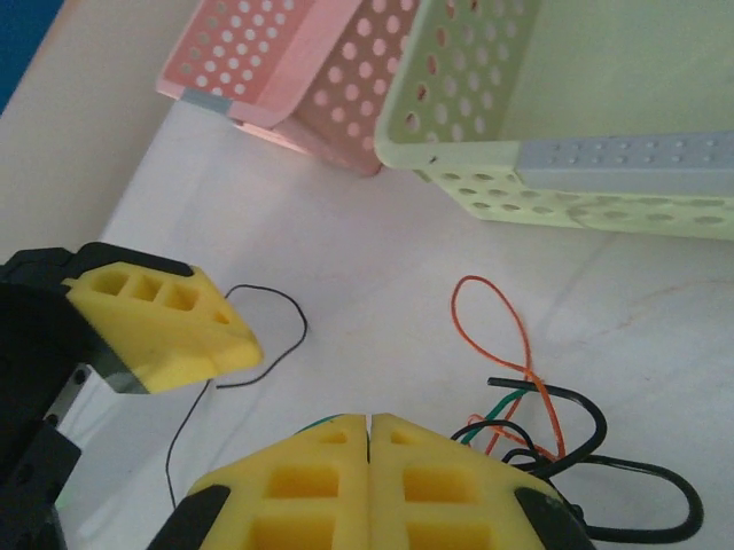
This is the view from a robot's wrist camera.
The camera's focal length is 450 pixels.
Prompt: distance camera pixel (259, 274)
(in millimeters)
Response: Around 336 mm

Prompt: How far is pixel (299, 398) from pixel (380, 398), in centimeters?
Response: Around 5.8 cm

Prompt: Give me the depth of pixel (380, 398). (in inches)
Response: Around 9.4 in

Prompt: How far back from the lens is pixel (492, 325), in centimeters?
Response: Around 21.4 cm

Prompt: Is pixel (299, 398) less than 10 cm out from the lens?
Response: No

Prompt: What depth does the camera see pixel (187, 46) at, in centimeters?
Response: Around 36.8 cm

